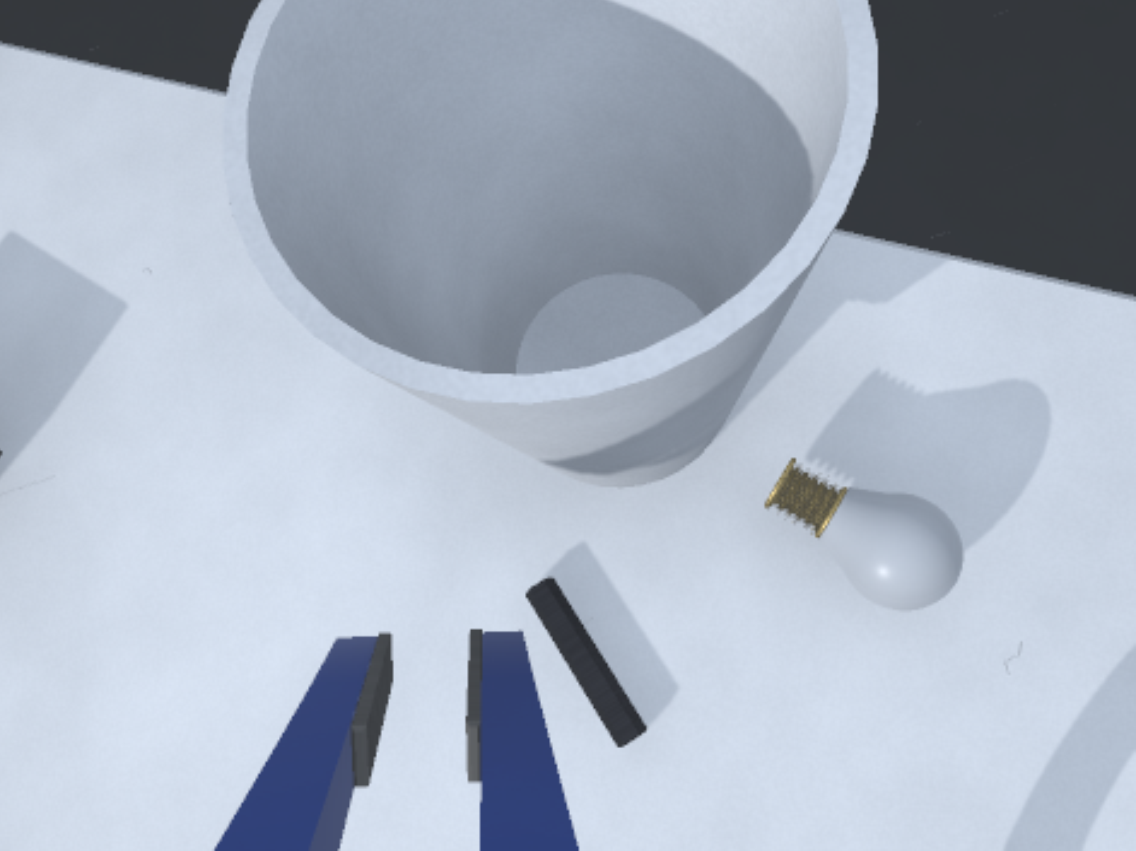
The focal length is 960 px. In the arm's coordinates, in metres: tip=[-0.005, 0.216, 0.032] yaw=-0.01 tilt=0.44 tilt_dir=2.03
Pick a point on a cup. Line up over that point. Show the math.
Cup: at (553, 167)
Going straight down, the gripper lands at: (502, 655)
Error right in the picture ≈ 0.022 m
Error up in the picture ≈ 0.086 m
Picture right, in the arm's axes = (cos(yaw), sin(yaw)) = (cos(-0.01), sin(-0.01)) = (1.000, -0.010)
Picture up, in the arm's axes = (-sin(yaw), cos(yaw)) = (0.010, 1.000)
Move = error right · picture right + error up · picture up = 0.022 · (1.000, -0.010) + 0.086 · (0.010, 1.000) = (0.023, 0.086) m
Goal = tip + move = (-0.005, 0.216) + (0.023, 0.086) = (0.018, 0.302) m
Distance to move = √(0.023² + 0.086²) = 0.089 m
Lined up already (within 0.02 m)? 0.089 ≥ 0.02, so no
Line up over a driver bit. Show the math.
Driver bit: at (587, 661)
Going straight down, the gripper lands at: (502, 655)
Error right in the picture ≈ 0.019 m
Error up in the picture ≈ -0.002 m
Picture right, in the arm's axes = (cos(yaw), sin(yaw)) = (cos(-0.01), sin(-0.01)) = (1.000, -0.010)
Picture up, in the arm's axes = (-sin(yaw), cos(yaw)) = (0.010, 1.000)
Move = error right · picture right + error up · picture up = 0.019 · (1.000, -0.010) + (-0.002) · (0.010, 1.000) = (0.019, -0.002) m
Goal = tip + move = (-0.005, 0.216) + (0.019, -0.002) = (0.014, 0.214) m
Distance to move = √(0.019² + (-0.002)²) = 0.019 m
Lined up already (within 0.02 m)? 0.019 < 0.02, so yes
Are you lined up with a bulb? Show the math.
Bulb: at (876, 538)
Going straight down, the gripper lands at: (502, 655)
Error right in the picture ≈ 0.075 m
Error up in the picture ≈ 0.018 m
Picture right, in the arm's axes = (cos(yaw), sin(yaw)) = (cos(-0.01), sin(-0.01)) = (1.000, -0.010)
Picture up, in the arm's axes = (-sin(yaw), cos(yaw)) = (0.010, 1.000)
Move = error right · picture right + error up · picture up = 0.075 · (1.000, -0.010) + 0.018 · (0.010, 1.000) = (0.075, 0.017) m
Goal = tip + move = (-0.005, 0.216) + (0.075, 0.017) = (0.070, 0.233) m
Distance to move = √(0.075² + 0.017²) = 0.077 m
Lined up (within 0.02 m)? 0.077 ≥ 0.02, so no
